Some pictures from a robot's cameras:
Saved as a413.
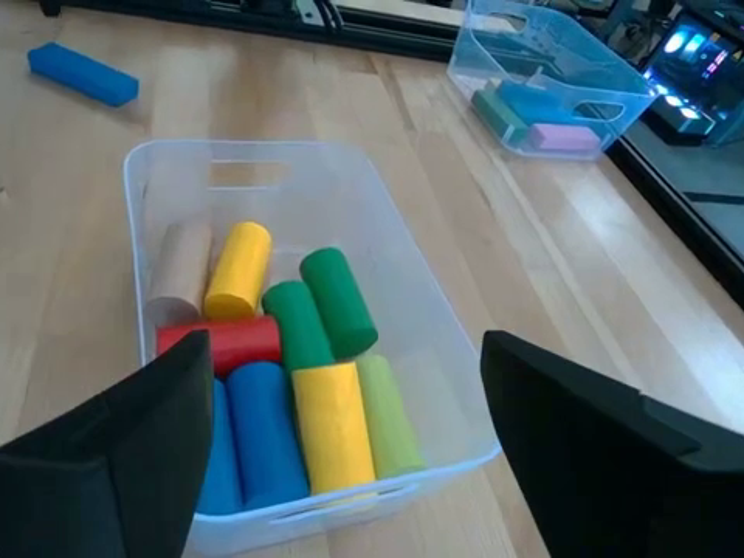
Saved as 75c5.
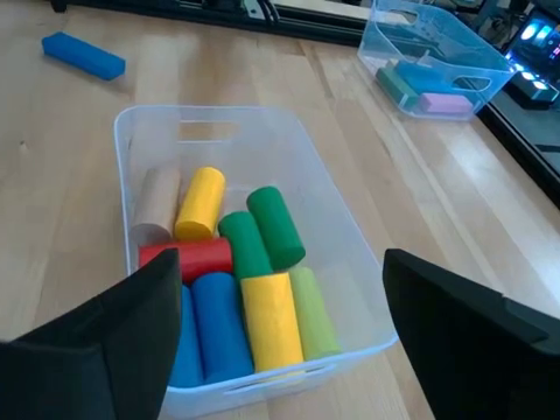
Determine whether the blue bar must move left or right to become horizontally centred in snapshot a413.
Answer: Right
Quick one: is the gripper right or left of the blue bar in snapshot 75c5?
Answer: Right
